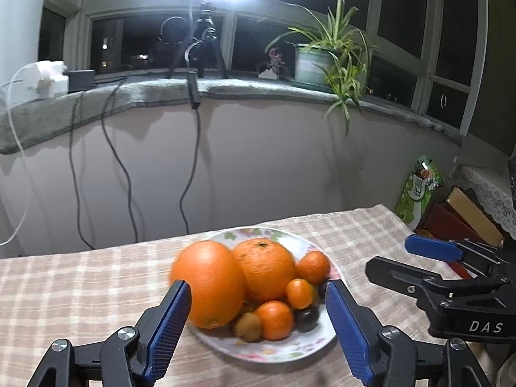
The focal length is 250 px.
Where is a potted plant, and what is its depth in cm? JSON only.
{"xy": [323, 60], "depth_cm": 47.8}
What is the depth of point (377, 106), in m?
0.551
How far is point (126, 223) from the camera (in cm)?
48.0
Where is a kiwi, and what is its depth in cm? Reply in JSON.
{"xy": [248, 326], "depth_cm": 19.5}
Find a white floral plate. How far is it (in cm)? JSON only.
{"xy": [284, 348], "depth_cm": 19.7}
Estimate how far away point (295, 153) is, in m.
0.545
